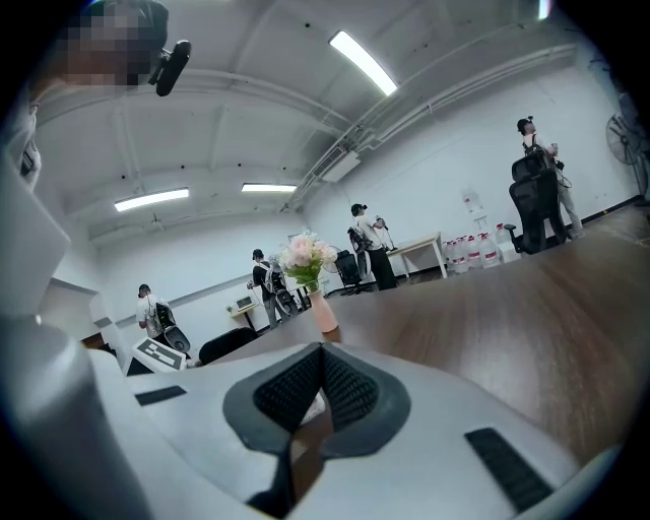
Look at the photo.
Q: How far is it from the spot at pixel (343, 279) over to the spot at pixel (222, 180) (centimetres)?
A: About 325 centimetres apart.
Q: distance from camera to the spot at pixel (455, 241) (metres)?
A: It's about 2.02 metres away.
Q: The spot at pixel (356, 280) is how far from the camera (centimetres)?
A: It's 320 centimetres away.
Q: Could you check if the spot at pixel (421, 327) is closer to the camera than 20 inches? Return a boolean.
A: True
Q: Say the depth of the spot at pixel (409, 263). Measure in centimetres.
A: It's roughly 290 centimetres from the lens.
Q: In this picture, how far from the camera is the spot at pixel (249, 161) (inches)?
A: Close to 95 inches.
